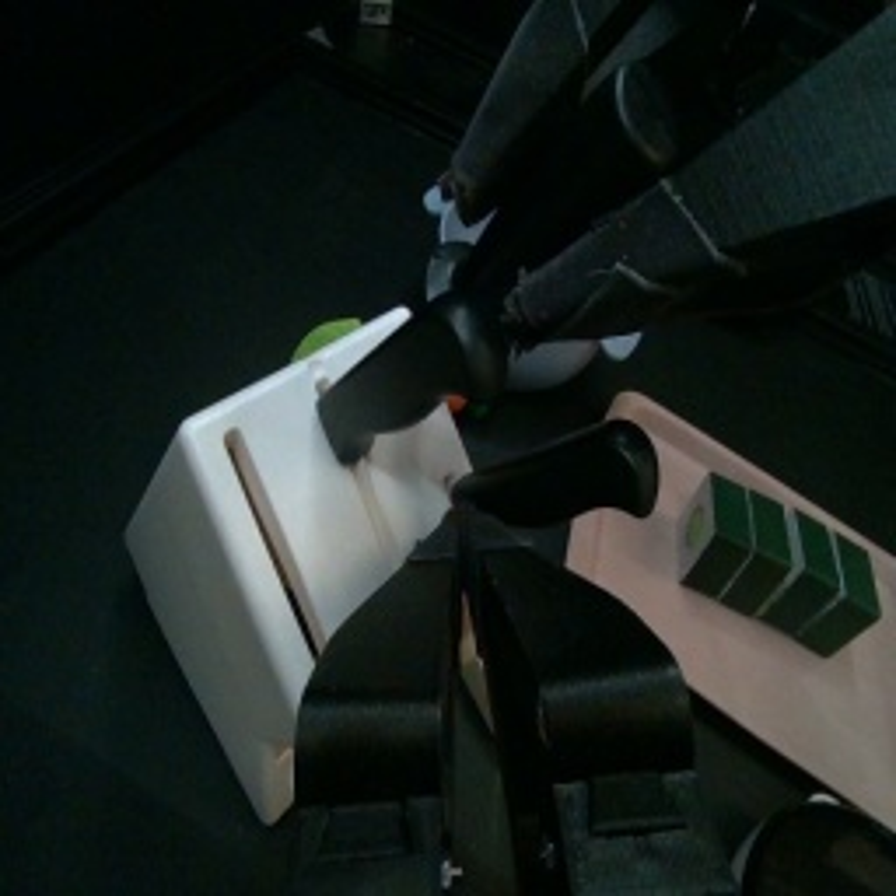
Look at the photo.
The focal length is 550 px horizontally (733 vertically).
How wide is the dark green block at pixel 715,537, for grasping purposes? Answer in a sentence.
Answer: Side to side, the width of the dark green block at pixel 715,537 is about 3.8 centimeters.
